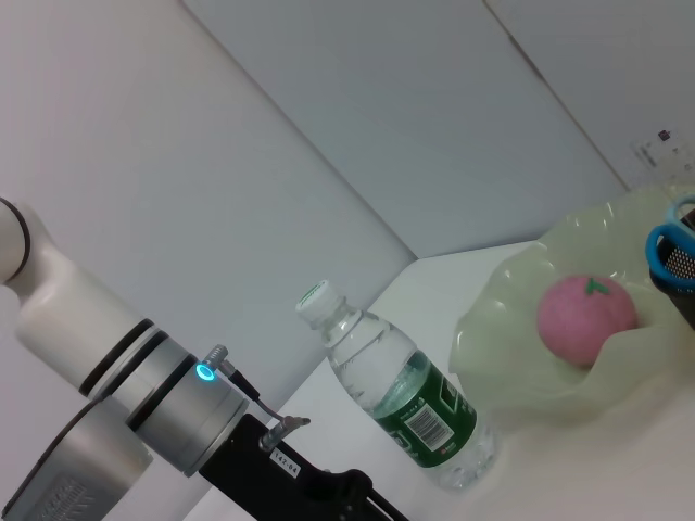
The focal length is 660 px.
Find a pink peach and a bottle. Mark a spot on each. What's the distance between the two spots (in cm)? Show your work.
Pink peach: pixel (586, 317), depth ≈ 44.8 cm
Bottle: pixel (407, 403), depth ≈ 45.2 cm
Difference across the image ≈ 13.5 cm
Depth difference = 45.2 - 44.8 = 0.4 cm
Total distance = √(difference across the image² + depth difference²) = √(13.5² + 0.4²) = 13.5 cm
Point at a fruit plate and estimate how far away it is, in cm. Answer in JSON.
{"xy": [510, 359], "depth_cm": 52.5}
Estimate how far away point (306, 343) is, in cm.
92.3
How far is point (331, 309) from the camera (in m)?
0.45
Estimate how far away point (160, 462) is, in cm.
84.2
